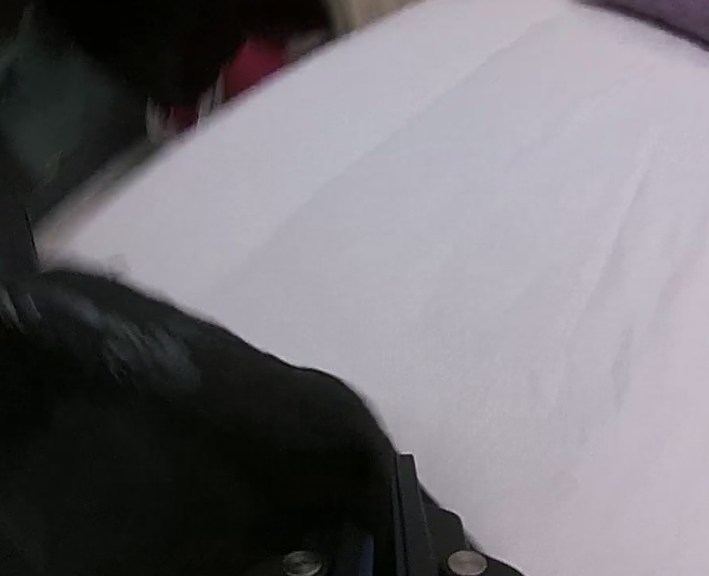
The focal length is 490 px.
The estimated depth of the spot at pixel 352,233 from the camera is 271 millimetres.
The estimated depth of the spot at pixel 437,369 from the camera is 220 millimetres.
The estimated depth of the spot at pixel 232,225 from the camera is 284 millimetres.
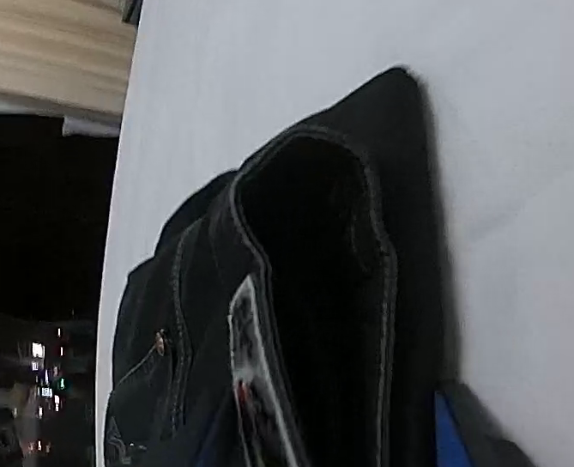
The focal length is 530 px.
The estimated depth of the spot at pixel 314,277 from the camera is 132 millimetres.
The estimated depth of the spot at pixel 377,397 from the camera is 113 millimetres.
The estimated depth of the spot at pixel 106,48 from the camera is 1763 millimetres.
